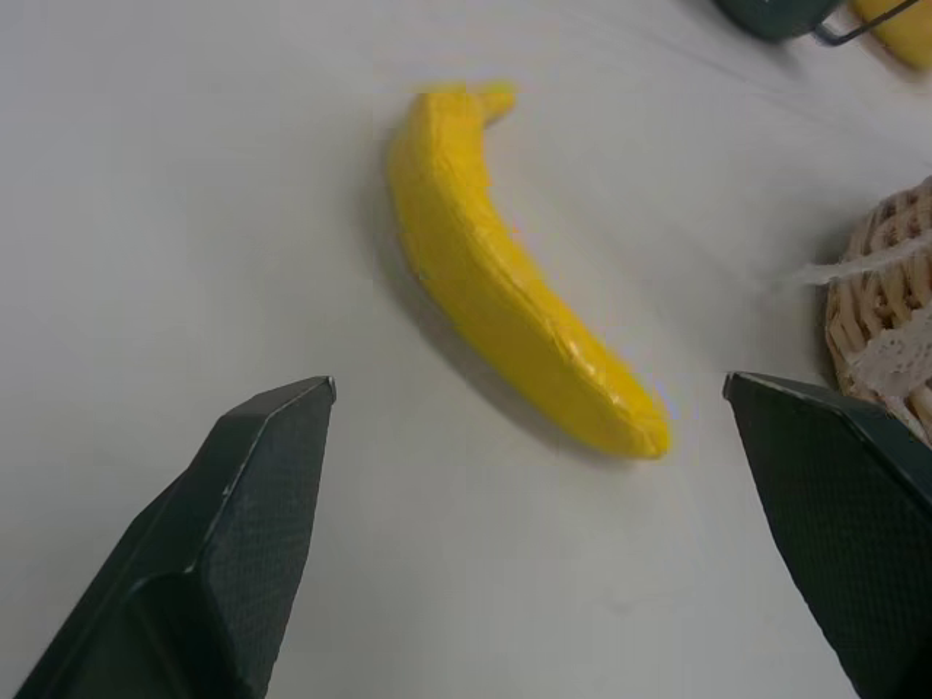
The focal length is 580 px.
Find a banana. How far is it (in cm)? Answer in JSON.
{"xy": [484, 280], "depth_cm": 17.0}
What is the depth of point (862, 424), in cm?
7.0
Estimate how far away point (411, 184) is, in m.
0.18
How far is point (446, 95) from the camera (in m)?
0.20
